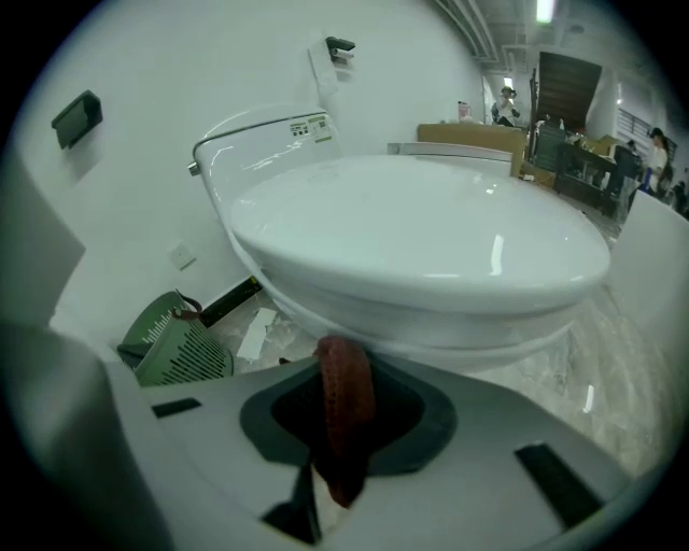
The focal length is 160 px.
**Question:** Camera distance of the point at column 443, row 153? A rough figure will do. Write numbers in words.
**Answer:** Twenty-four inches.

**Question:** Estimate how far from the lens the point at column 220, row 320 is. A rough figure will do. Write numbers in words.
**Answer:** Twenty-five inches.

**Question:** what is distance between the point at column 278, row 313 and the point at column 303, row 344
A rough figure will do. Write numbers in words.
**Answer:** Eight inches.

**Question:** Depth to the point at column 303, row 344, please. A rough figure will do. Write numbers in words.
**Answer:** Twenty inches.

